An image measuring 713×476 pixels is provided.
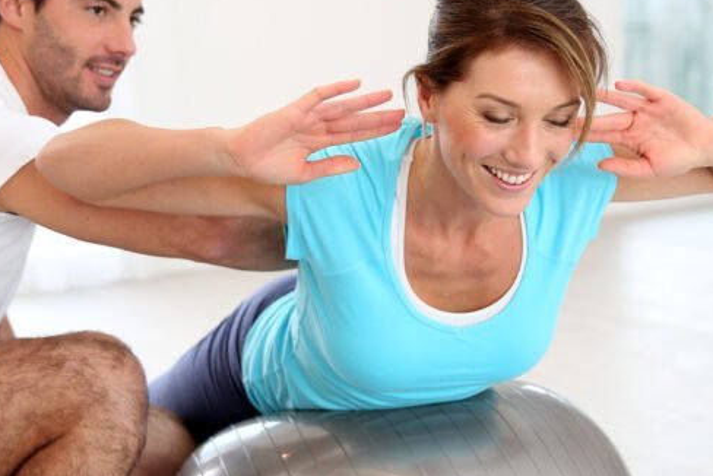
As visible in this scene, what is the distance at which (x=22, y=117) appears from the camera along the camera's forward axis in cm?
184

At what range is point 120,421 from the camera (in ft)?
5.89

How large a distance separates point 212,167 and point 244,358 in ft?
1.59

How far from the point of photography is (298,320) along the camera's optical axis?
73.5 inches

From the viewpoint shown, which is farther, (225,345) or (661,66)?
(661,66)

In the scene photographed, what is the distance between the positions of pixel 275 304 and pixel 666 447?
4.10 feet

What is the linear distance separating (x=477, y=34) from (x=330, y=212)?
0.93ft

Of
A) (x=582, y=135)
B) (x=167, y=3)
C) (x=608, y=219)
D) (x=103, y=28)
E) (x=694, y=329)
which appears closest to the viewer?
(x=582, y=135)

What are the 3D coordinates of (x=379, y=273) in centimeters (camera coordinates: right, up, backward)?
(3, -4, -172)

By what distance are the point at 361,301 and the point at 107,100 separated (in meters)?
0.63

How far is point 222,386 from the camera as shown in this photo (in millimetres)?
2111

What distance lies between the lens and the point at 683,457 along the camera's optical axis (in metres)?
2.93

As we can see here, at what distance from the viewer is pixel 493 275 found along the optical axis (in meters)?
1.78

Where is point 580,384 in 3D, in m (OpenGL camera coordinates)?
(0.57, -0.37, -3.55)

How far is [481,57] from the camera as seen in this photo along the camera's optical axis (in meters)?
1.61

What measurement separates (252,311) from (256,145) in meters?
0.60

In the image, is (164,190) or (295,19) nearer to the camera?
(164,190)

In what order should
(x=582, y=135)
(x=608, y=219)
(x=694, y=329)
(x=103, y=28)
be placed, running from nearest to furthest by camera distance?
1. (x=582, y=135)
2. (x=103, y=28)
3. (x=694, y=329)
4. (x=608, y=219)

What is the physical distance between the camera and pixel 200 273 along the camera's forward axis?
551 centimetres

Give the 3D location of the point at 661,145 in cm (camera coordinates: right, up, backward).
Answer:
(38, 12, -175)

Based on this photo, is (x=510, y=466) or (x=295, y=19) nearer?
(x=510, y=466)

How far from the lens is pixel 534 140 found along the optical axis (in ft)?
5.28

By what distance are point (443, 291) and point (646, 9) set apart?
5.28m
